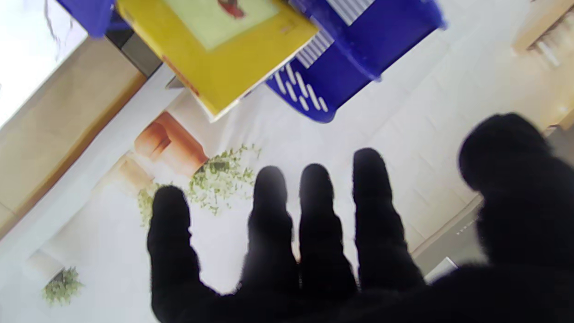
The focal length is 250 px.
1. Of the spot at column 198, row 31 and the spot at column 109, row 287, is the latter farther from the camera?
Yes.
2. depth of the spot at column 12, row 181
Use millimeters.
473mm.
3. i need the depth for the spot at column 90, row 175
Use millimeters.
505mm.
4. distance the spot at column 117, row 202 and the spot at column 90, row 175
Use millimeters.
77mm.
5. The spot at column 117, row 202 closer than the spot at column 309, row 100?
No.
